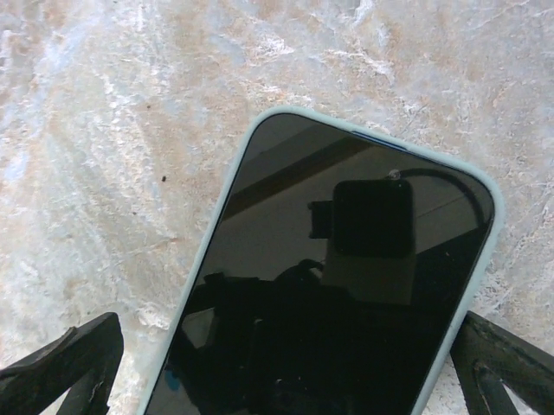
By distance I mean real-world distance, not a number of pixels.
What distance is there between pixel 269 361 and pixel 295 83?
0.286 ft

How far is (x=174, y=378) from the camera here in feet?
0.363

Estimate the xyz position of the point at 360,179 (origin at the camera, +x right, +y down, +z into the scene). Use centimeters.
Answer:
(2.3, -0.8, 9.7)

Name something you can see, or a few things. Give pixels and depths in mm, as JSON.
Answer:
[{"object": "phone", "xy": [329, 285], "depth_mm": 98}]

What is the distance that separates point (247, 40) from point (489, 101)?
0.255 feet

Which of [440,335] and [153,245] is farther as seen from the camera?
[153,245]

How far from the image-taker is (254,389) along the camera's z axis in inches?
4.03

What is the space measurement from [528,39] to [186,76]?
4.17 inches

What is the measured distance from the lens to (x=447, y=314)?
9.2 centimetres

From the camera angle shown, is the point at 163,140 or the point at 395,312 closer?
the point at 395,312

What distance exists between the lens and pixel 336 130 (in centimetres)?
10.0

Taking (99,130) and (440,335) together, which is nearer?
(440,335)

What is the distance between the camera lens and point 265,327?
10.2cm

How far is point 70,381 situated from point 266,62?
0.337 feet

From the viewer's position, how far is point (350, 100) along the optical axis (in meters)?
0.106

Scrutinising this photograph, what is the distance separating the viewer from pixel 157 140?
4.63 inches

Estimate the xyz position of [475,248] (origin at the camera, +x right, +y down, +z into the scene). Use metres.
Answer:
(0.053, 0.011, 0.092)

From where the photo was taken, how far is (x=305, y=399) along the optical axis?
99 millimetres
